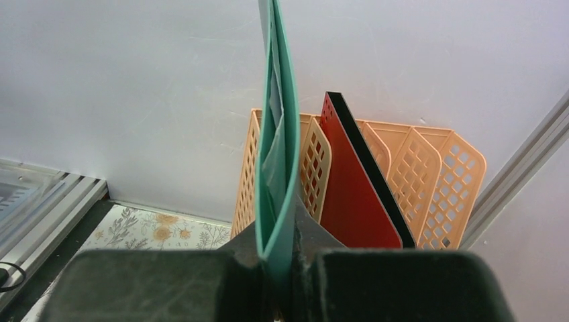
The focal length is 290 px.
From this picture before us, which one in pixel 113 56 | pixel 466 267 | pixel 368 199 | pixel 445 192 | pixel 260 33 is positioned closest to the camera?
pixel 466 267

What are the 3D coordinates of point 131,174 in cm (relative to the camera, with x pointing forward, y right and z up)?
(55.9, -30.1, -2.0)

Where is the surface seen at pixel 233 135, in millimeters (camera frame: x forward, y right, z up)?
(493, -92, 50)

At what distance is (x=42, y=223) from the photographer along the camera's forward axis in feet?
1.534

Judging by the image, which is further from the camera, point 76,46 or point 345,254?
point 76,46

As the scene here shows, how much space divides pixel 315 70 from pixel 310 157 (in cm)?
13.4

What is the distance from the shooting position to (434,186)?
15.29 inches

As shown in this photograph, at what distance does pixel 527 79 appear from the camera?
1.368ft

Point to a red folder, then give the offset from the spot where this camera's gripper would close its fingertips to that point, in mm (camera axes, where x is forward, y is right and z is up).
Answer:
(352, 194), offset (113, 60, -9)

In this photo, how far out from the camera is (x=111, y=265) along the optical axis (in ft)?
0.108

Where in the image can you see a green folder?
(278, 154)

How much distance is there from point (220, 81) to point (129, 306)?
1.452 feet

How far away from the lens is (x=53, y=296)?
0.031 meters

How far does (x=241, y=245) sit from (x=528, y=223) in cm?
57.0

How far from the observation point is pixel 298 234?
0.090 meters

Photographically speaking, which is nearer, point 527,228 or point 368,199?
point 368,199

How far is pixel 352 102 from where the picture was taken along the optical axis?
17.70 inches

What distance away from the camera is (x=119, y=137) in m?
0.512

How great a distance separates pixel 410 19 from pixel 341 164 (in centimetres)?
23.6
